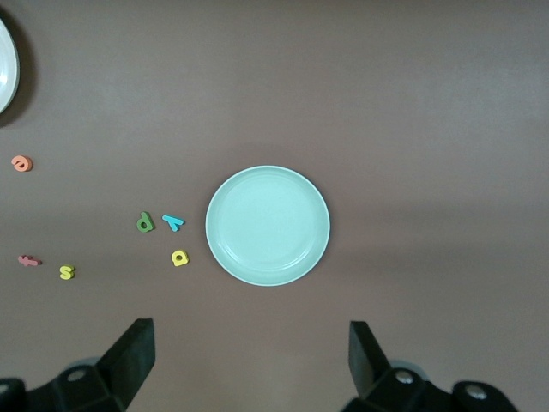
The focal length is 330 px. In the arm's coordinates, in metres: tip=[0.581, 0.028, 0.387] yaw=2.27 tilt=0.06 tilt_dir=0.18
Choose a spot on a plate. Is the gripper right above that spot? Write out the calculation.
Plate: pixel (268, 218)
Spot straight below the gripper: (274, 204)
Offset right in the picture ≈ -0.011 m
Offset up in the picture ≈ -0.022 m
Picture right, in the arm's axes = (cos(yaw), sin(yaw)) = (cos(2.27), sin(2.27)) = (-0.644, 0.765)
Picture up, in the arm's axes = (-sin(yaw), cos(yaw)) = (-0.765, -0.644)
Move = offset right × picture right + offset up × picture up = -0.011 × (-0.644, 0.765) + (-0.022) × (-0.765, -0.644) = (0.024, 0.006) m
Goal = tip + move = (0.581, 0.028) + (0.024, 0.006) = (0.605, 0.034) m
Length of the move = √(0.024² + 0.006²) = 0.025 m
Lined up (within 0.02 m)? 0.025 ≥ 0.02, so no
